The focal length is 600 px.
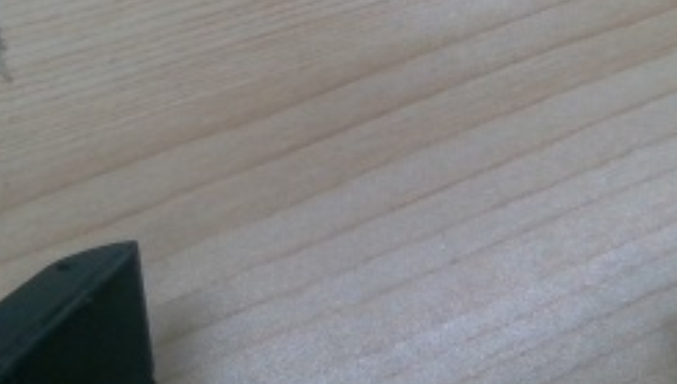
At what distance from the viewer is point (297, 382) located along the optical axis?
0.099m

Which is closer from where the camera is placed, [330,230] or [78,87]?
[330,230]

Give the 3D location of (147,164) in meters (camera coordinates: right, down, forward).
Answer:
(-0.037, -0.005, 0.121)

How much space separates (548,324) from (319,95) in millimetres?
64

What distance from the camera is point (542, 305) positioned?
0.102 meters

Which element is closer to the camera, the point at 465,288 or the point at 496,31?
the point at 465,288

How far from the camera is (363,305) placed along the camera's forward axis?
4.10 inches

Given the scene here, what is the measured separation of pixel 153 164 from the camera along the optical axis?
12.1 cm

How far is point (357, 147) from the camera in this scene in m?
0.120

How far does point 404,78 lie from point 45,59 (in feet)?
0.258

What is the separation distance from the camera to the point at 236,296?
107mm

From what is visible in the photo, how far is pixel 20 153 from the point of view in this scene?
0.124 m

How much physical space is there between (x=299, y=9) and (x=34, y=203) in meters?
0.069

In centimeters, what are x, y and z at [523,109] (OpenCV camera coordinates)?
(3.8, -1.7, 12.2)

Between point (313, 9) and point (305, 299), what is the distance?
6.8 cm

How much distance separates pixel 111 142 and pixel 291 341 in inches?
2.21

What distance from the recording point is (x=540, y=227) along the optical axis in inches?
4.29

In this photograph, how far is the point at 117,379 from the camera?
80 mm

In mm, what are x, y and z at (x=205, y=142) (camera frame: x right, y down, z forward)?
(-26, -10, 123)

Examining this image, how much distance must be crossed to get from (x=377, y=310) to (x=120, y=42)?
0.274ft
